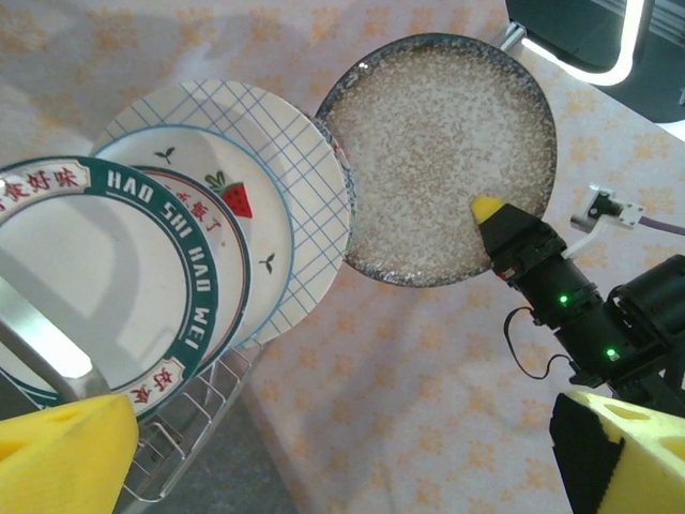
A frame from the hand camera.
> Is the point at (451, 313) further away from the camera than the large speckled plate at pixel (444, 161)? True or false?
true
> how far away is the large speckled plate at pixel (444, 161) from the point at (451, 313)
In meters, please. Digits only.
0.411
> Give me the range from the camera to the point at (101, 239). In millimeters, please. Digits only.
277
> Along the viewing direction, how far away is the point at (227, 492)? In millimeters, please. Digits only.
719
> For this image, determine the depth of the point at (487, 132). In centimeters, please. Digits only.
45.5
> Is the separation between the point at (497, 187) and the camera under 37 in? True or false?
true
